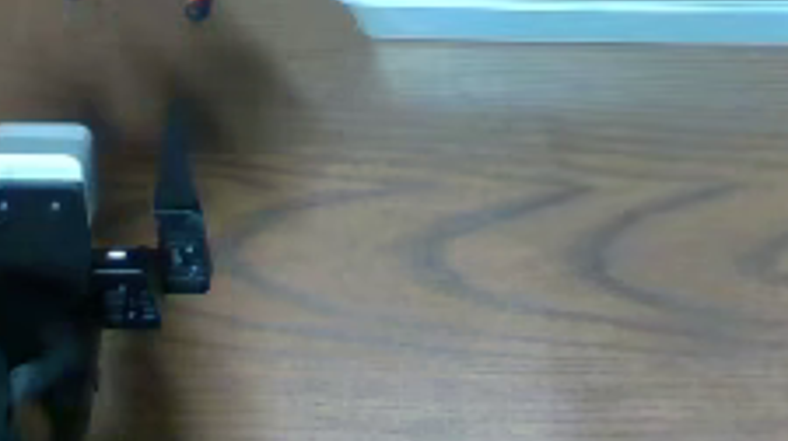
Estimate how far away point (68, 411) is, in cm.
67.0
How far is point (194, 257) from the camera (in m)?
0.725
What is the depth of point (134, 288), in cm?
70.4
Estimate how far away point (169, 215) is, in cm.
70.7
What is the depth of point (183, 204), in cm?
71.1
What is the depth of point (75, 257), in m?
0.698
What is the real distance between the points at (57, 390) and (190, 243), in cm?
8.8
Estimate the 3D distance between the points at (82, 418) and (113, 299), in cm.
5.6
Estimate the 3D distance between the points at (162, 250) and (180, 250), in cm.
0.8
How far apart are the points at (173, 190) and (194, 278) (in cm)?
5.1
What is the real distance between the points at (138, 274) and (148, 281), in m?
0.008
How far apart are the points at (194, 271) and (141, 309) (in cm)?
2.9
